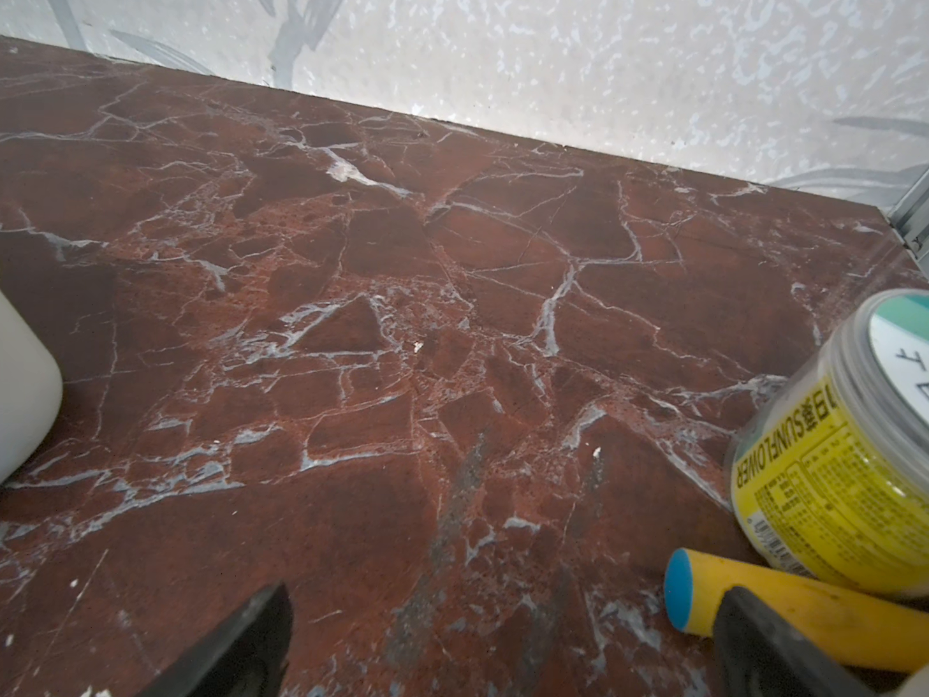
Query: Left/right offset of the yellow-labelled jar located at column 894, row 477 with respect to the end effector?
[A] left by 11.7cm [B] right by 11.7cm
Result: B
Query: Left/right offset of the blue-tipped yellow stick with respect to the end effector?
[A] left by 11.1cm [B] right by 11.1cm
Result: B
